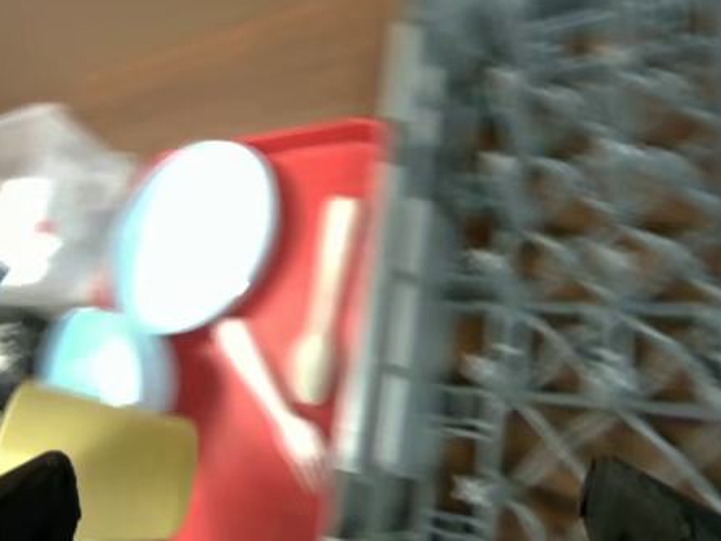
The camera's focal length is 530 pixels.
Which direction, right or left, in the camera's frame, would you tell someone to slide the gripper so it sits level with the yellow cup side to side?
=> left
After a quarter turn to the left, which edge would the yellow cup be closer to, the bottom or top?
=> bottom
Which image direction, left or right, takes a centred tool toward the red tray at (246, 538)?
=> left
